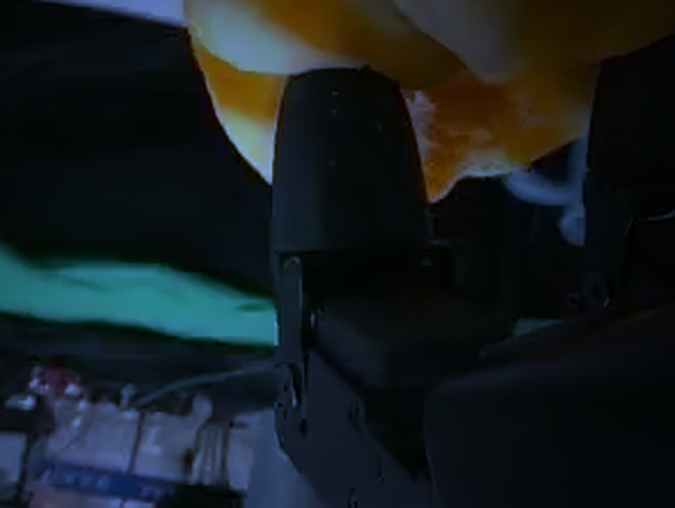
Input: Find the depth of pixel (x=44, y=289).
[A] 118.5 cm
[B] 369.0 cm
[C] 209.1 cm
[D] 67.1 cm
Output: [D]
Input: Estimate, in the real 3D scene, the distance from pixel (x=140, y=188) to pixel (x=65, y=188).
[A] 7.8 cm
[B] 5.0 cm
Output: [B]
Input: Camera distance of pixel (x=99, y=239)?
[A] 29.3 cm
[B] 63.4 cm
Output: [B]
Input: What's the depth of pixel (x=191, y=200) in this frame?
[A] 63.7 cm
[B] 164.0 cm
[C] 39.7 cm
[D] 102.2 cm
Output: [A]
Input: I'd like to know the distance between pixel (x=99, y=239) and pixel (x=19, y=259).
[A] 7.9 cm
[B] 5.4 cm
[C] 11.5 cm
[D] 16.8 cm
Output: [B]
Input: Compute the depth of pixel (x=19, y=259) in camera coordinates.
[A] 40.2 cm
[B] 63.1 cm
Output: [B]
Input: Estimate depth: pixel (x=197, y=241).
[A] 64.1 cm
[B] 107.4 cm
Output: [A]
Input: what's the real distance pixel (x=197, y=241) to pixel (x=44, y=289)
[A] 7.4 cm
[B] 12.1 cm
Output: [B]
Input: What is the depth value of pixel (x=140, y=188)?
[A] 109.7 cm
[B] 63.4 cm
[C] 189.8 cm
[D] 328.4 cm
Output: [B]
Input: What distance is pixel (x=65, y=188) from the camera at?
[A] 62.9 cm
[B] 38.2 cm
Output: [A]
